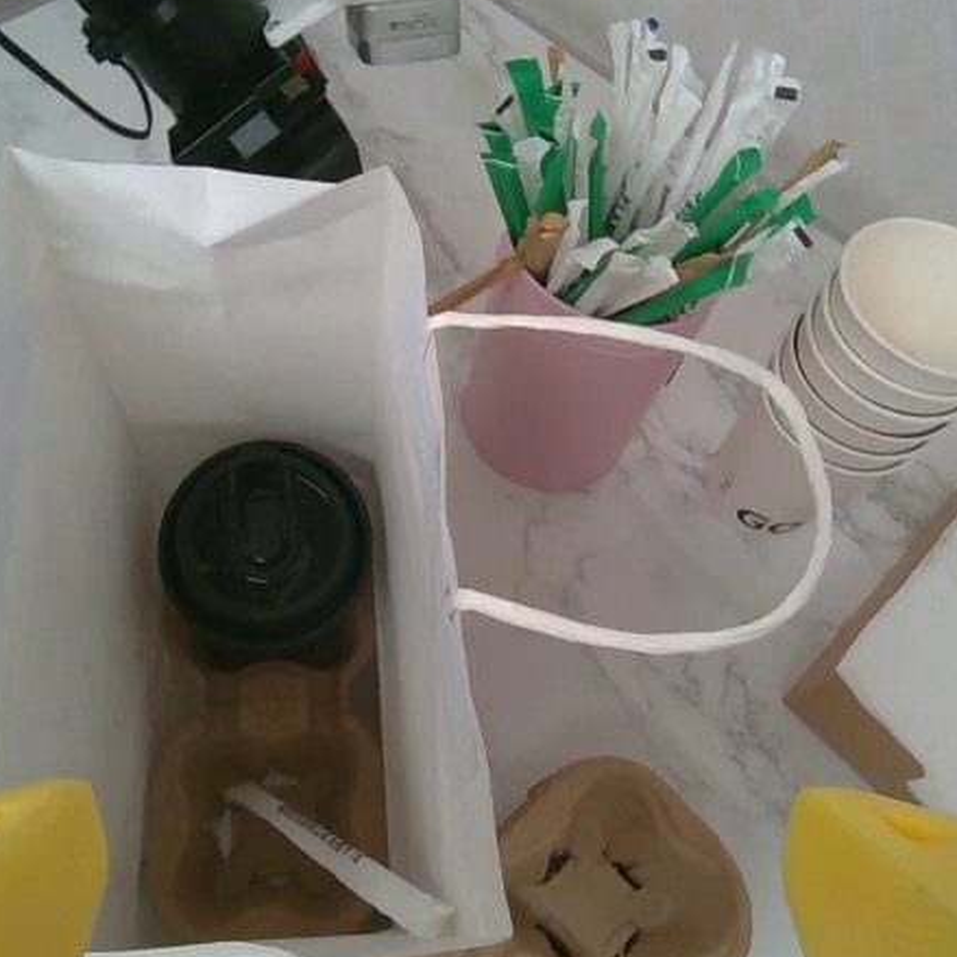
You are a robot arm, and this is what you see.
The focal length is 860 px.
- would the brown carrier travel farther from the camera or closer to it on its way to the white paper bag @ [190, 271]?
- closer
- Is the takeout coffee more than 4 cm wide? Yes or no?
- yes
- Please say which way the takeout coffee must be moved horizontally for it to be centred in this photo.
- right
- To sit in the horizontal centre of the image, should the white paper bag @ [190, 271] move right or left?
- right
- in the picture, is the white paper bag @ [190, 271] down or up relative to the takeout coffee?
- up
